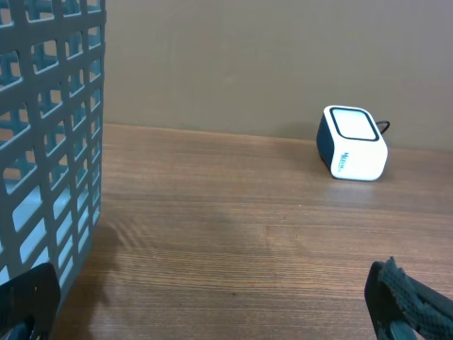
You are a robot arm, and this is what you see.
Projected onto the approach axis, the distance from the fingertips to the large grey-blue plastic basket at 25,100 comes to 2.6 in.
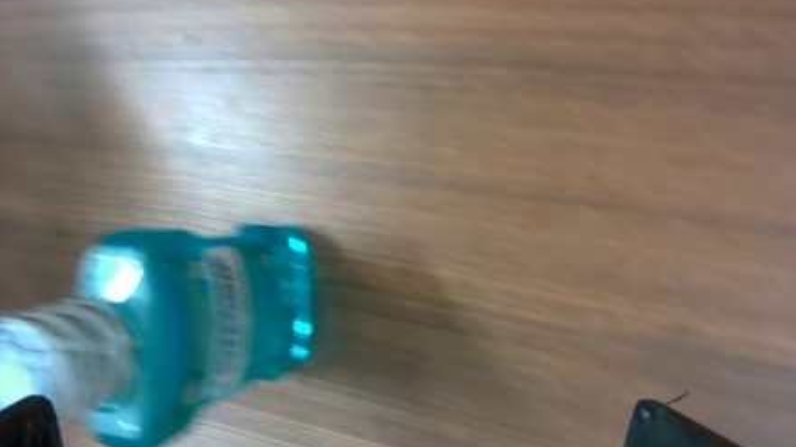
Projected onto the approach axis, the distance from the fingertips to the teal mouthwash bottle at 184,322 comes to 3.6 in.
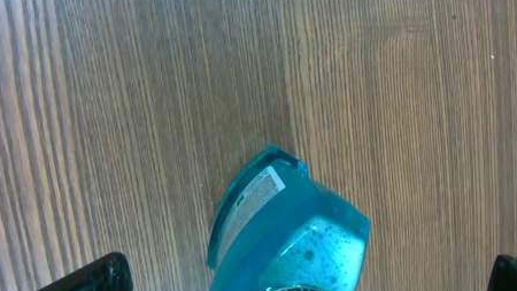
Projected onto the approach axis, the distance from the fingertips to the teal mouthwash bottle at 288,230 comes to 0.5 in.
